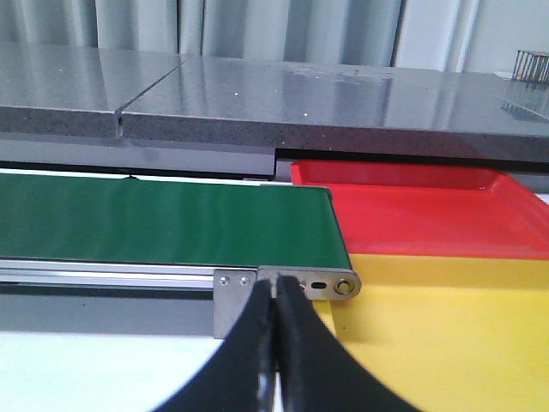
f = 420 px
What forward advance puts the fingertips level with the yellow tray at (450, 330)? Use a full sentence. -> For the fingertips to be even with the yellow tray, the arm must advance 20.6 centimeters.
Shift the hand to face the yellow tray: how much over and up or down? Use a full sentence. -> The end effector points straight at the yellow tray after shifting 14.9 centimeters to the right and 16.7 centimeters down.
